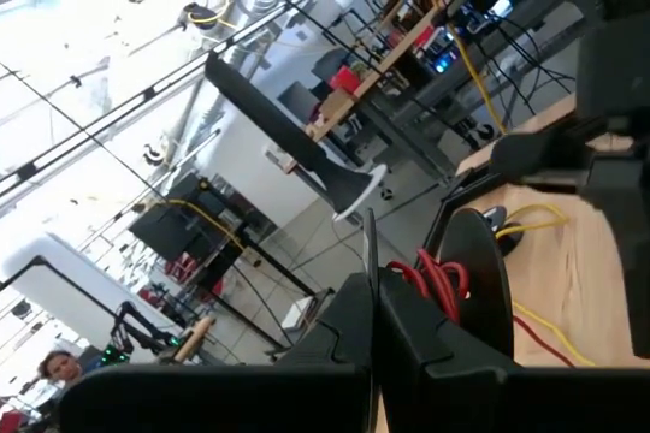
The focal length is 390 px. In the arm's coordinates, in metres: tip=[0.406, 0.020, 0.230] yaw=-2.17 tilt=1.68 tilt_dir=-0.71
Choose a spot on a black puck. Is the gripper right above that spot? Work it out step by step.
Black puck: at (486, 291)
Going straight down, the gripper lands: below the image
Error right in the image ≈ 0.022 m
Error up in the image ≈ 0.009 m
Image right, in the arm's axes = (cos(yaw), sin(yaw)) = (cos(-2.17), sin(-2.17)) = (-0.564, -0.826)
Image up, in the arm's axes = (-sin(yaw), cos(yaw)) = (0.826, -0.564)
Move = error right × image right + error up × image up = 0.022 × (-0.564, -0.826) + 0.009 × (0.826, -0.564) = (-0.005, -0.023) m
Target = tip + move = (0.406, 0.020) + (-0.005, -0.023) = (0.401, -0.003) m
Length of the move = √((-0.005)² + (-0.023)²) = 0.024 m
Lined up (within 0.02 m)? 0.024 ≥ 0.02, so no
